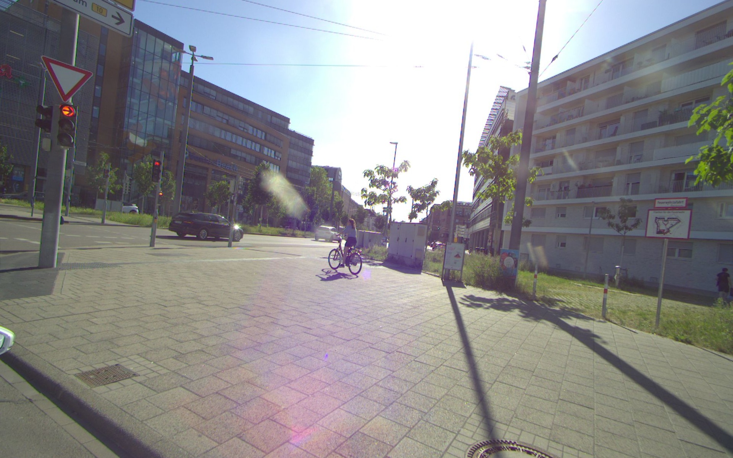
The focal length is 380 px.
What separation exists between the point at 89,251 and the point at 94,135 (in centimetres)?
6150

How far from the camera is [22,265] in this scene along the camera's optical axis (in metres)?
7.71

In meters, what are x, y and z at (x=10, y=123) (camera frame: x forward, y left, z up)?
(46.84, 44.46, 13.88)

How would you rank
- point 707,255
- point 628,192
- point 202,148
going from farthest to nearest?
point 202,148 → point 628,192 → point 707,255

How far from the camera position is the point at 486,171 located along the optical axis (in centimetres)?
1468

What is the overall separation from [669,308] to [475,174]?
25.4 feet

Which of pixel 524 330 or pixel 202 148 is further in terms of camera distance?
pixel 202 148

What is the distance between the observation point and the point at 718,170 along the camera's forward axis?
26.7 feet

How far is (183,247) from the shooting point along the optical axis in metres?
15.7

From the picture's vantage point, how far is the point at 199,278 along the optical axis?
321 inches

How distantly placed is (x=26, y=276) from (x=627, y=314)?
12.8m

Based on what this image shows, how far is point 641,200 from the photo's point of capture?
107ft

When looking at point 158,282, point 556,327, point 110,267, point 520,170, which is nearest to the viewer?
point 556,327

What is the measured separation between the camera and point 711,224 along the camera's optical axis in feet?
92.4

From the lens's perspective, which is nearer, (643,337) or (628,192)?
(643,337)

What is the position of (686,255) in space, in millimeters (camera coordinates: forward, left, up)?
(30121, -25469, -1234)

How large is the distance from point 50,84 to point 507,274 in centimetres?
1207

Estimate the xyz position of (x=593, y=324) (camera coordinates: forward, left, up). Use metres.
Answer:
(7.47, -4.48, -1.63)

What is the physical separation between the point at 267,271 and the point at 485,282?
6.73m

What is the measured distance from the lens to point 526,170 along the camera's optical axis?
467 inches

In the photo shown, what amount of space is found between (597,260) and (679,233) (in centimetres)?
3376

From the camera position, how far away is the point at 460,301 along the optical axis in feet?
28.5
